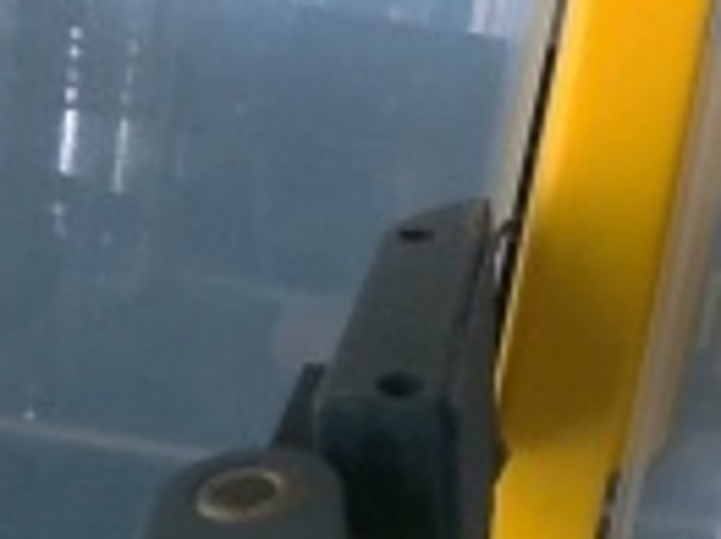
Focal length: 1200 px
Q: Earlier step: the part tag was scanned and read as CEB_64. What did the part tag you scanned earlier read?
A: The part tag read CEB_64.
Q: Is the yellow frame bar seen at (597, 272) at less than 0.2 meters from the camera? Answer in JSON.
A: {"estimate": true}
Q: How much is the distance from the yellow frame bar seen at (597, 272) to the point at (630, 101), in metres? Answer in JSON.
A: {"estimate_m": 0.016}
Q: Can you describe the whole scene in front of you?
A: The view is blurry and mostly filled by a smooth blue-grey surface with a few bright streaks at the upper left. A long yellow bar runs down the right side. Dark parts with holes in them are in the lower middle.
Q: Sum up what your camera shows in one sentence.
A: A dark bracket-like part with holes stands beside a yellow bar, in front of a smooth blue-grey surface with bright reflections.
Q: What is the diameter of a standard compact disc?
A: A standard compact disc is 12 centimetres in diameter.
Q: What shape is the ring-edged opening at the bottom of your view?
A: Round, seen as an oval
